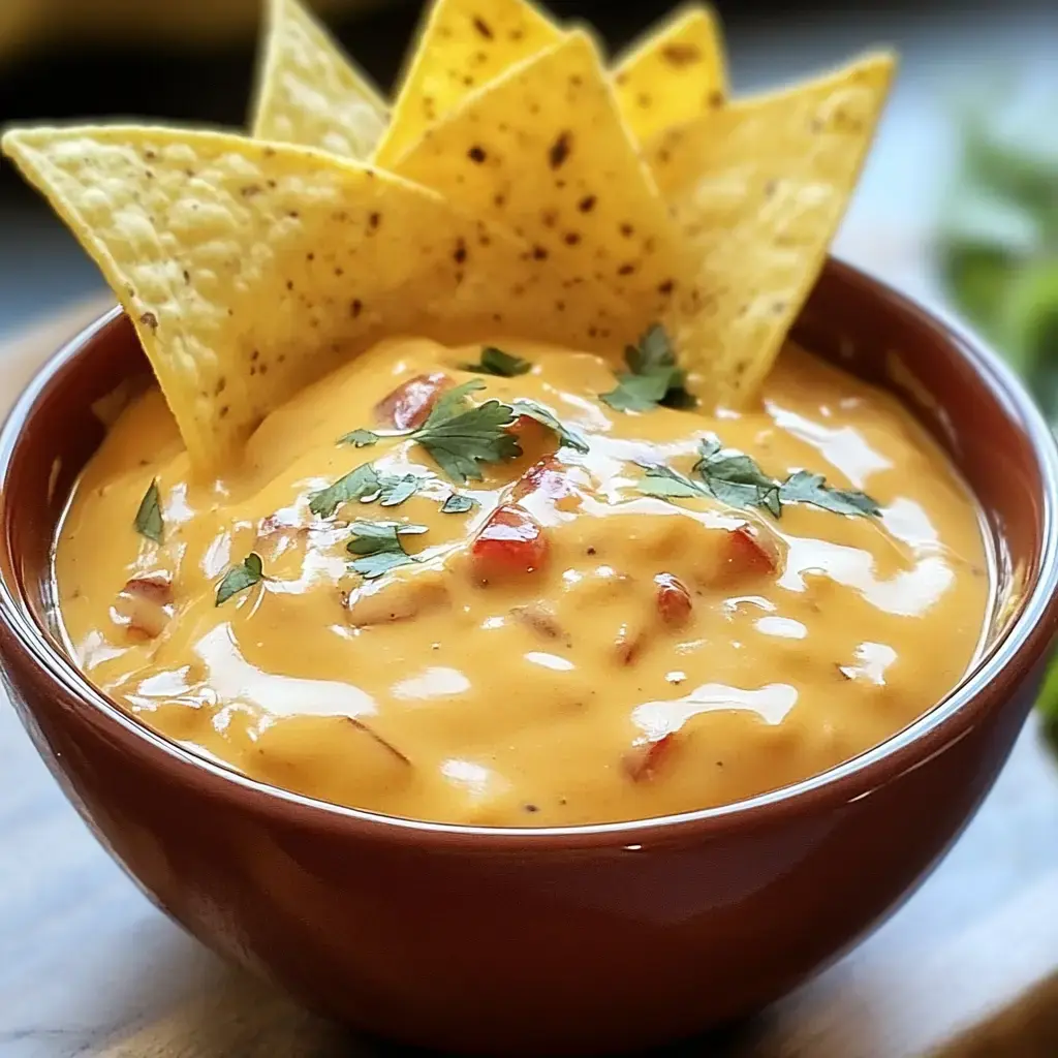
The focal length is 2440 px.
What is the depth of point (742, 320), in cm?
30.8
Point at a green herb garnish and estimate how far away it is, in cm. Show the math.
Pixel: (749, 485)
Endpoints: (644, 468), (880, 508)
Size in pixels = √((880 - 644)² + (508 - 468)²) = 239 px
Physical size ≈ 2.8 cm
Distance from the camera = focal length · physical size / size in pixels = 2440 · 2.8 / 239 = 28.6 cm
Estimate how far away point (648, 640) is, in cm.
25.5
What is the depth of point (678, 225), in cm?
32.7
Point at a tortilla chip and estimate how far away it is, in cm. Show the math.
Pixel: (761, 215)
Endpoints: (695, 390), (867, 56)
Size in pixels = √((867 - 695)² + (390 - 56)²) = 376 px
Physical size ≈ 4.9 cm
Distance from the camera = focal length · physical size / size in pixels = 2440 · 4.9 / 376 = 31.8 cm
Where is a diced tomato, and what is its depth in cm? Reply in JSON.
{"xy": [509, 545], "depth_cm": 25.9}
